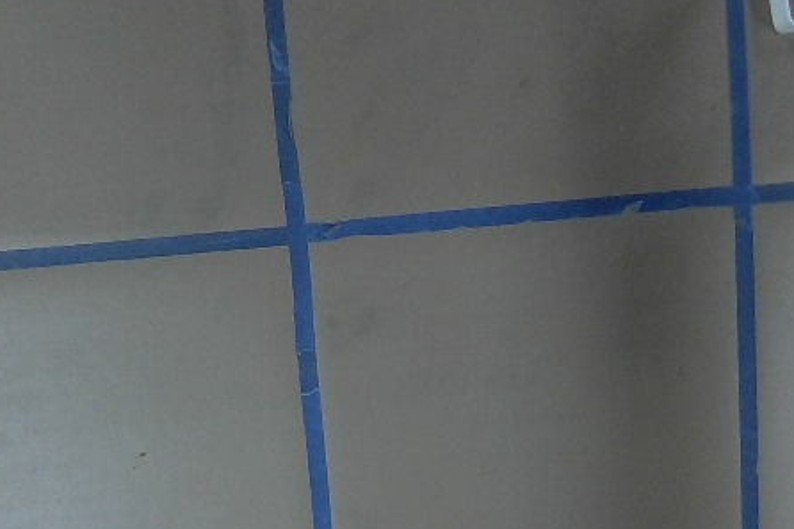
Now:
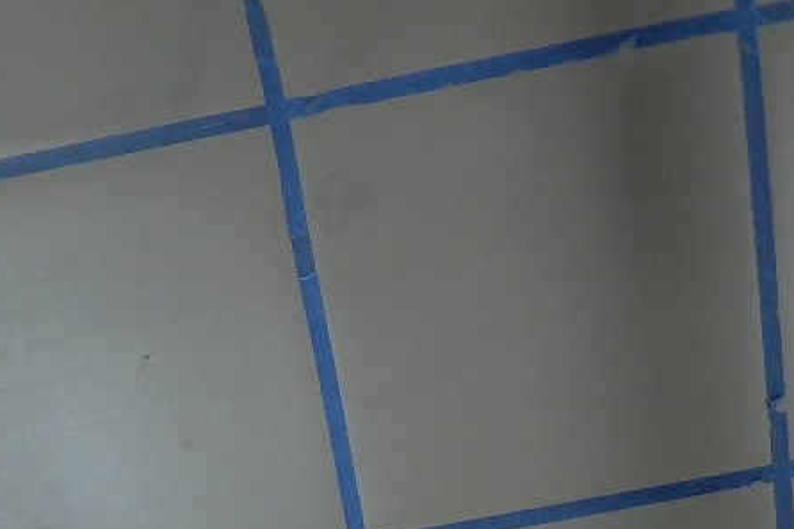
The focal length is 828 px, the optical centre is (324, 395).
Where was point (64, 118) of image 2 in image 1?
[91, 218]
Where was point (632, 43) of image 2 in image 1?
[636, 207]
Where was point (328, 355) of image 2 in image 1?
[322, 470]
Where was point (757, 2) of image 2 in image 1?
[754, 182]
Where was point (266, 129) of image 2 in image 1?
[284, 248]
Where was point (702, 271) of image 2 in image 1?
[688, 424]
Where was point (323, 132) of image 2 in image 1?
[339, 258]
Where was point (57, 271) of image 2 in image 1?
[65, 363]
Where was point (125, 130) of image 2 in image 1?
[149, 236]
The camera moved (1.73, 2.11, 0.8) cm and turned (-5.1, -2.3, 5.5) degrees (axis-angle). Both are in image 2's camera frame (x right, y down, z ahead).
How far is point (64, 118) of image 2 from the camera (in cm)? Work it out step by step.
In image 1: (91, 218)
Lens distortion: small
With the camera's turn undone = (91, 218) rotated by (5.1, 2.3, -5.5) degrees = (102, 164)
Disparity in y = 164 - 118 = 46 px
Pixels from centre = 164 - 395 = -231 px
Depth = (focal length * move down - pixels from centre * move ahead) / disparity = (828 * 2.11 - (-231) * 0.8) / 46 = (1747.08 - (-184.8)) / 46 = 1931.88 / 46 = 42.0 cm
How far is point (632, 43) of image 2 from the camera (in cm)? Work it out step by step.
In image 1: (636, 207)
Lens distortion: small
With the camera's turn undone = (636, 207) rotated by (5.1, 2.3, -5.5) degrees = (659, 92)
Disparity in y = 92 - 43 = 49 px
Pixels from centre = 92 - 395 = -303 px
Depth = (focal length * move down - pixels from centre * move ahead) / disparity = (828 * 2.11 - (-303) * 0.8) / 49 = (1747.08 - (-242.4)) / 49 = 1989.48 / 49 = 40.6 cm
